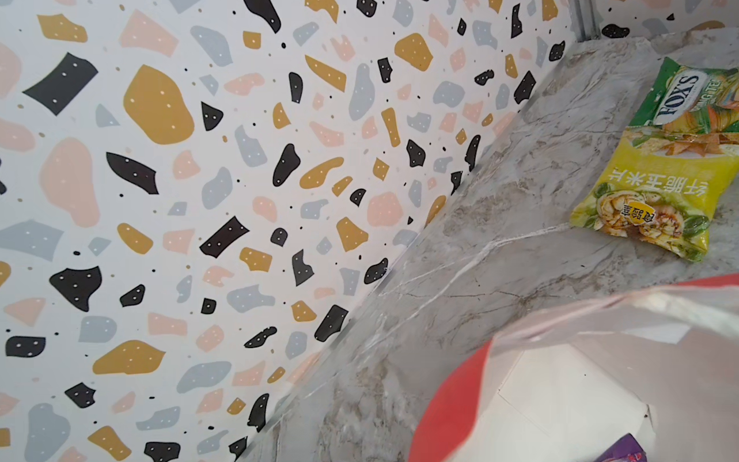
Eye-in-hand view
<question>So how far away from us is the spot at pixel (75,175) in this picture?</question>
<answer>39.8 cm</answer>
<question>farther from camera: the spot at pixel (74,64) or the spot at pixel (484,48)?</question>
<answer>The spot at pixel (484,48)</answer>
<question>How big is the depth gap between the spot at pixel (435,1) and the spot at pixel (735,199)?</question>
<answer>20.7 cm</answer>
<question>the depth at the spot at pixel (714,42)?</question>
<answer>49.2 cm</answer>
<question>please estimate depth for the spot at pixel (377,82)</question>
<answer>53.5 cm</answer>
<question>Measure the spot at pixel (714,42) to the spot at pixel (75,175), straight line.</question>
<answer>76.3 cm</answer>
